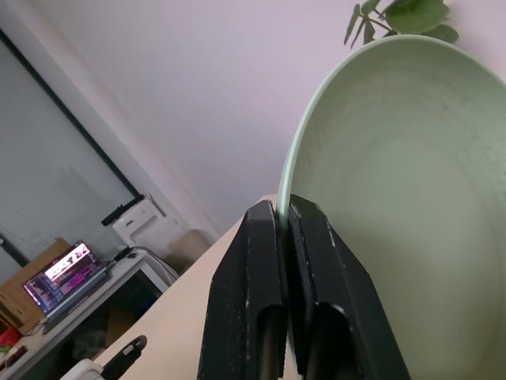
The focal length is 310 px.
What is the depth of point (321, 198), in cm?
11.8
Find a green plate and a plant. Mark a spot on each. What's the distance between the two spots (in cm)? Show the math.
Green plate: at (398, 152), depth ≈ 14.1 cm
Plant: at (406, 16), depth ≈ 46.4 cm
Offset across the image ≈ 29.7 cm
Depth offset = 46.4 − 14.1 = 32.3 cm
Straight-line distance = √(offset across the image² + depth offset²) = √(29.7² + 32.3²) = 43.9 cm
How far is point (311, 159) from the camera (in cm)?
11.6
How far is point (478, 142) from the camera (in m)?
0.158
